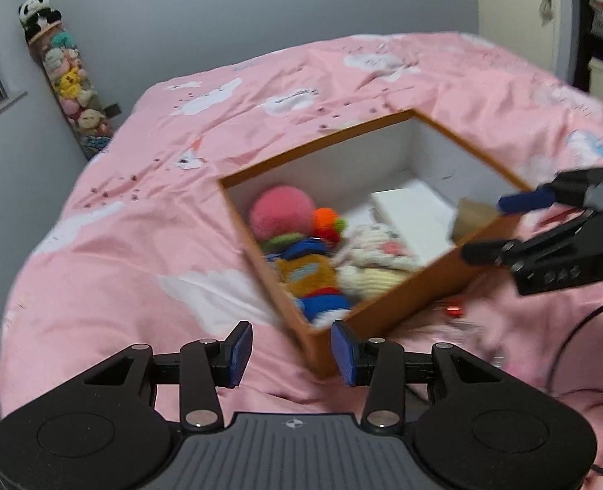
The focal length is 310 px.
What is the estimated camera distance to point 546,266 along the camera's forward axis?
12.1 centimetres

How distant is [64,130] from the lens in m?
1.514

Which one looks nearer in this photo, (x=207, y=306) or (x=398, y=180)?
(x=207, y=306)

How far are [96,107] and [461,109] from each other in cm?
215.7

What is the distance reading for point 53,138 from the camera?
54.68 inches

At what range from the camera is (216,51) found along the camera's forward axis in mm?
1729

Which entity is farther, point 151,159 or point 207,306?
point 151,159

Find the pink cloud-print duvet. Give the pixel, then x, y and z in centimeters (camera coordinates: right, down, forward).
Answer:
(134,243), at (-22.0, -0.4, 36.8)

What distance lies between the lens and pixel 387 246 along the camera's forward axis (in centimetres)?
28.4

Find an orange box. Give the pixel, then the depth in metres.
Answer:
(379, 309), 0.227 metres

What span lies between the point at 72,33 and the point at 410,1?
2404mm

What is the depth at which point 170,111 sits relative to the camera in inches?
31.76

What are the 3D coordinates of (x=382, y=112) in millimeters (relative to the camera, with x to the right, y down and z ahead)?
(154, -251, 536)

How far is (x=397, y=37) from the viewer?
1117mm

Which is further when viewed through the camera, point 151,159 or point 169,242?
point 151,159

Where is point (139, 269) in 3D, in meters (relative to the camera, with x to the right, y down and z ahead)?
(-0.200, 0.029, 0.346)

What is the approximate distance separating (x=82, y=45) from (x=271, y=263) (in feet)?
7.317

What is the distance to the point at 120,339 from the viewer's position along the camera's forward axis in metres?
0.224

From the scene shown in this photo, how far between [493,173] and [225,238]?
0.359 m

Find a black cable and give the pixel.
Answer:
(565, 344)
